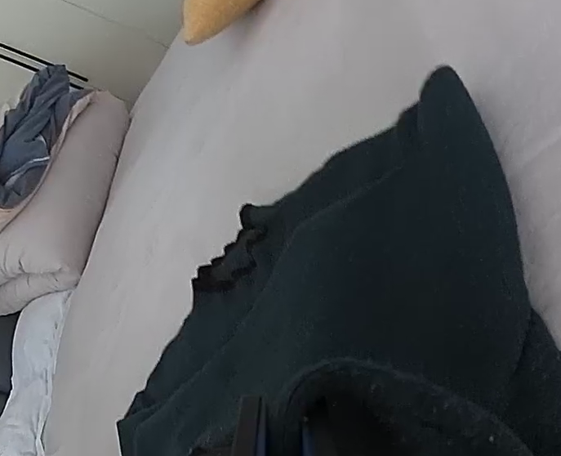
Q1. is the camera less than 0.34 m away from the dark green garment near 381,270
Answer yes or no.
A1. yes

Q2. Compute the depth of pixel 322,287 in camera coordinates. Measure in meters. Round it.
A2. Pixel 322,287 sits about 0.24 m away.

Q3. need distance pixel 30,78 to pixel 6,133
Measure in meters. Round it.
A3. About 1.22 m, straight-line.

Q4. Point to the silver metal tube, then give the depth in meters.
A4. I can't spot any silver metal tube.

